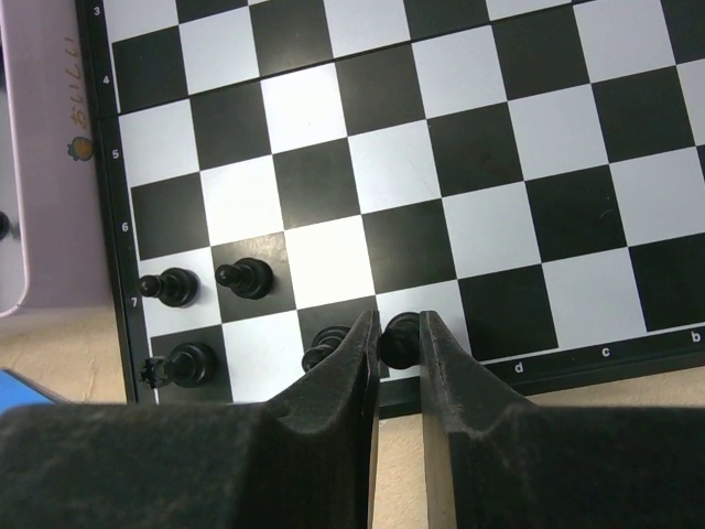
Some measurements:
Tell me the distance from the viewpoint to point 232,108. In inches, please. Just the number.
8.0
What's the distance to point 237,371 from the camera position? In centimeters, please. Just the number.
19.3
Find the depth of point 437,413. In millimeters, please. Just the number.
72
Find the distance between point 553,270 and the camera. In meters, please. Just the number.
0.169
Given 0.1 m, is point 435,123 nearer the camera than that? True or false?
false
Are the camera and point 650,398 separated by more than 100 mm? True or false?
true
